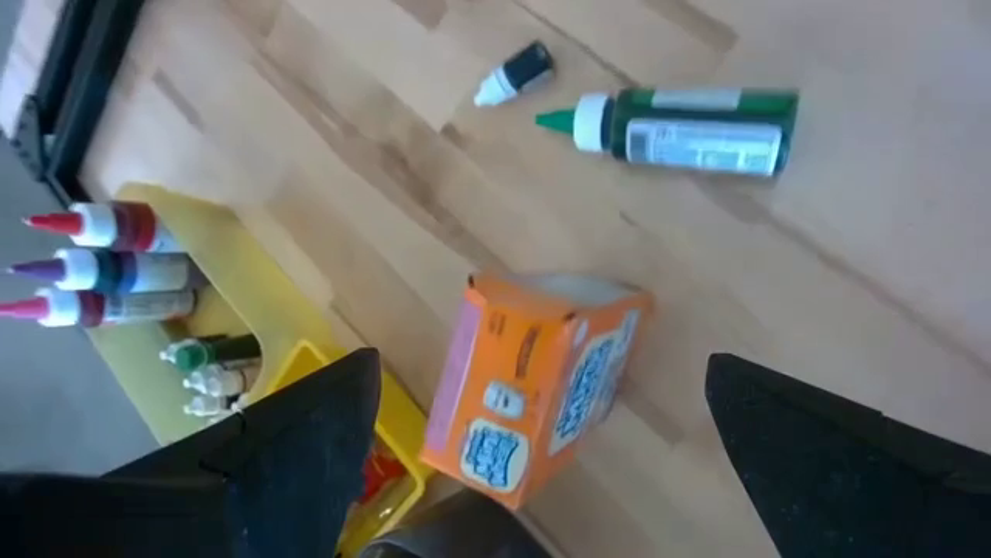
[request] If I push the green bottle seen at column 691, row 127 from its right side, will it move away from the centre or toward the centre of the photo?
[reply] toward the centre
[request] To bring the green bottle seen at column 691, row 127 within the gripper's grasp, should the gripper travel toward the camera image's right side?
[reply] yes
